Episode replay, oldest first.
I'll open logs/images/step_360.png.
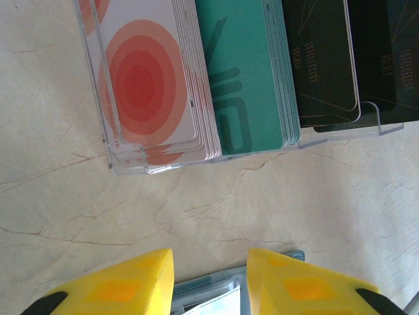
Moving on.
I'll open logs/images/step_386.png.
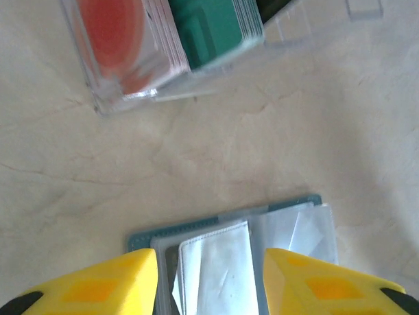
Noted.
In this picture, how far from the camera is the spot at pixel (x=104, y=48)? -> Approx. 0.130m.
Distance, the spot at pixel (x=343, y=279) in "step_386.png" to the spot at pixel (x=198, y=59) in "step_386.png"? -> Approx. 0.097m.
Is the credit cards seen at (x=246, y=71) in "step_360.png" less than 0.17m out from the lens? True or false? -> True.
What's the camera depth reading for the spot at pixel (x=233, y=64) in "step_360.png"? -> Approx. 0.109m.
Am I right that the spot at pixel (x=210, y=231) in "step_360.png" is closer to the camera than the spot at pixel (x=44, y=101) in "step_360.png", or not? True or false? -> False.
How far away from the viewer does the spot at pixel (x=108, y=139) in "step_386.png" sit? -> Approx. 0.147m.
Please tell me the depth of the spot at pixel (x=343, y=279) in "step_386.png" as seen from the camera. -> Approx. 0.068m.
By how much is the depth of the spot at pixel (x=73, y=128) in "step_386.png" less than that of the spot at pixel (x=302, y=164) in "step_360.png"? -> 0.100m.
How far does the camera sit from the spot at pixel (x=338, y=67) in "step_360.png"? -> Approx. 0.092m.
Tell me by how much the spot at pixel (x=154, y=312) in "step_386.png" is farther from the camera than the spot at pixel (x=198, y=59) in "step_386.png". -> Approx. 0.027m.
